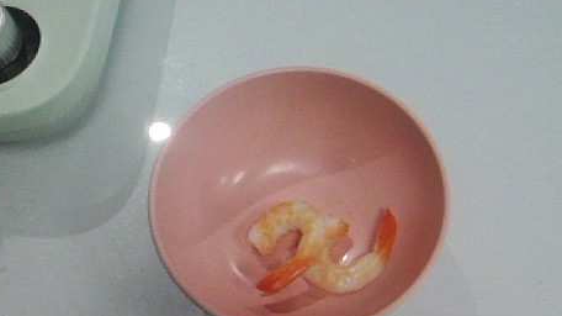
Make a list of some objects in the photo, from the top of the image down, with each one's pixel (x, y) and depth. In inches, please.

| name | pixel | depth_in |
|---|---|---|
| cooked shrimp | [318, 231] | 11.9 |
| cooked shrimp | [328, 274] | 11.6 |

